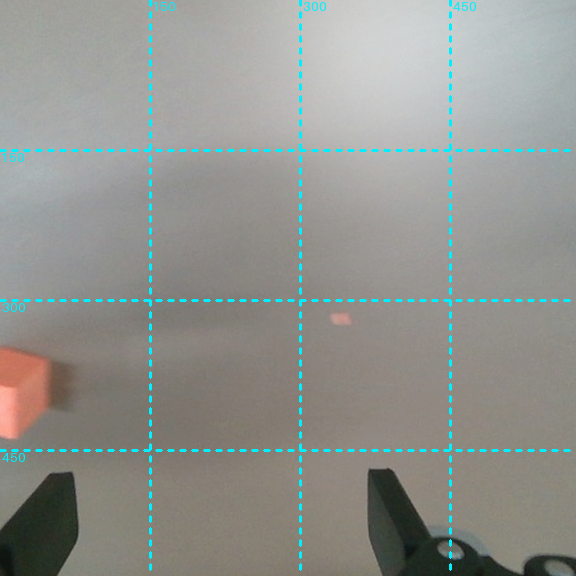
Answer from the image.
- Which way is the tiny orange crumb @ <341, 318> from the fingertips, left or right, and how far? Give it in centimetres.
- Probably 9 cm right.
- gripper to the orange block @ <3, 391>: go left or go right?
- Confirmed: left.
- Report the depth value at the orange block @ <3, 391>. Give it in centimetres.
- Its depth is about 48 cm.
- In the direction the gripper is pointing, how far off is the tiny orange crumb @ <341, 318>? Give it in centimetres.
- Something like 29 cm.
